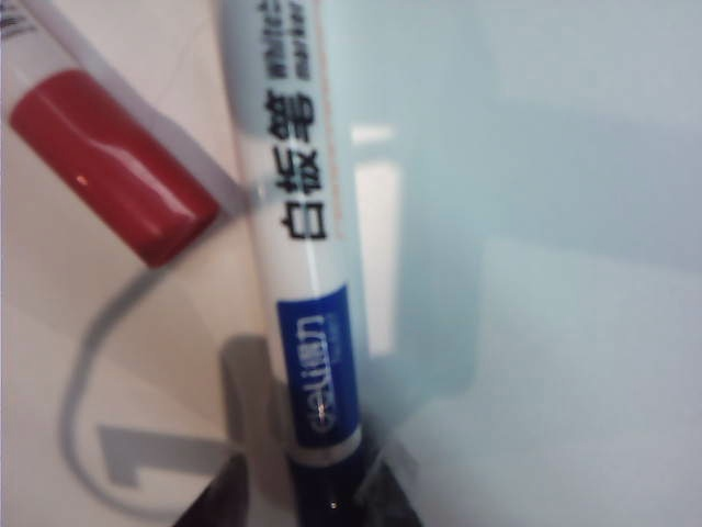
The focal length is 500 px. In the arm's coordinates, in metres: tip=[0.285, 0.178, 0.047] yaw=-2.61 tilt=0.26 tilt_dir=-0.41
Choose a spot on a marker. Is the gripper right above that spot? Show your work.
Marker: at (271, 37)
Going straight down, the gripper lands at: (310, 456)
Offset right in the picture ≈ -0.004 m
Offset up in the picture ≈ 0.073 m
Picture right, in the arm's axes = (cos(yaw), sin(yaw)) = (cos(-2.61), sin(-2.61)) = (-0.862, -0.507)
Picture up, in the arm's axes = (-sin(yaw), cos(yaw)) = (0.507, -0.862)
Move = offset right × picture right + offset up × picture up = -0.004 × (-0.862, -0.507) + 0.073 × (0.507, -0.862) = (0.040, -0.061) m
Target = tip + move = (0.285, 0.178) + (0.040, -0.061) = (0.325, 0.117) m
Length of the move = √(0.040² + (-0.061)²) = 0.073 m
Lined up (within 0.02 m)? 0.073 ≥ 0.02, so no
